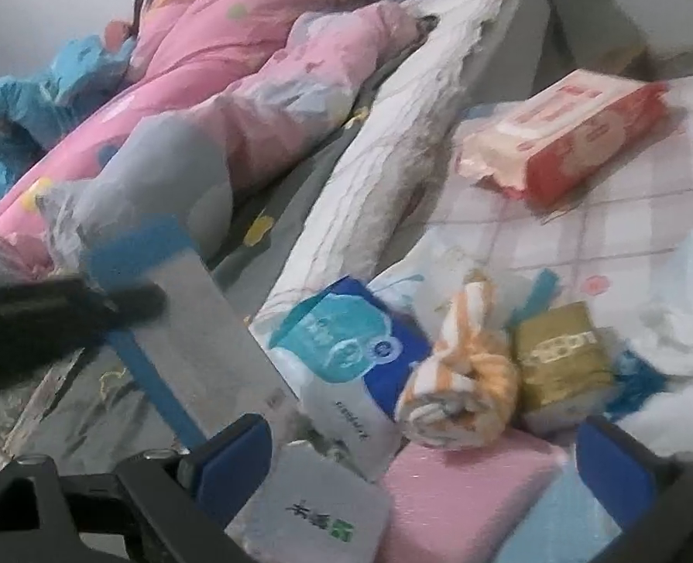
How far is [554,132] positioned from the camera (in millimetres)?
438

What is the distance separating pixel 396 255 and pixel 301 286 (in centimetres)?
9.4

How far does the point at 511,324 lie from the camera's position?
35.8 centimetres

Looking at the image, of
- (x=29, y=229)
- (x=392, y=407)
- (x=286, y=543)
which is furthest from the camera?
(x=29, y=229)

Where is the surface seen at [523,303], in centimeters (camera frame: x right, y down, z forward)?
(12.0, 1.5, 37.9)

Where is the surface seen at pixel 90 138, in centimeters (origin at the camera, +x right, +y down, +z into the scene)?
(-64.2, -35.1, 130.5)

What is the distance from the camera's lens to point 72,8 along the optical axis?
2.660 meters

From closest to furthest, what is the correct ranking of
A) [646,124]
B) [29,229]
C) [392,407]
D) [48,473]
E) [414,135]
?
1. [48,473]
2. [392,407]
3. [646,124]
4. [414,135]
5. [29,229]

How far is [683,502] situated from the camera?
2.63 inches

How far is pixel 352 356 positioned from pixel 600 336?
0.149 meters

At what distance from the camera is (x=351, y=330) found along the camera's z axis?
1.204 ft

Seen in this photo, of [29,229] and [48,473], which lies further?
[29,229]

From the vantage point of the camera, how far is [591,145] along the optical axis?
1.439 feet

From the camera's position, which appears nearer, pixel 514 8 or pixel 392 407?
pixel 392 407

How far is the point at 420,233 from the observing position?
0.510 m

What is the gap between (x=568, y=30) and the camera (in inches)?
67.68

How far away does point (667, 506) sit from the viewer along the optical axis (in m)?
0.067

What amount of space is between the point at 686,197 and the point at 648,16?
1.608m

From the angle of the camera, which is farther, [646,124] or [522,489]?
[646,124]

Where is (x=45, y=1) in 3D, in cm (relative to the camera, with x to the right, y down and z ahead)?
(-176.2, -156.6, 267.5)

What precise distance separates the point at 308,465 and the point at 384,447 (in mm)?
51

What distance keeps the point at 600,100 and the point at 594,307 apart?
212mm

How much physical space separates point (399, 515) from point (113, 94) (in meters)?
1.639
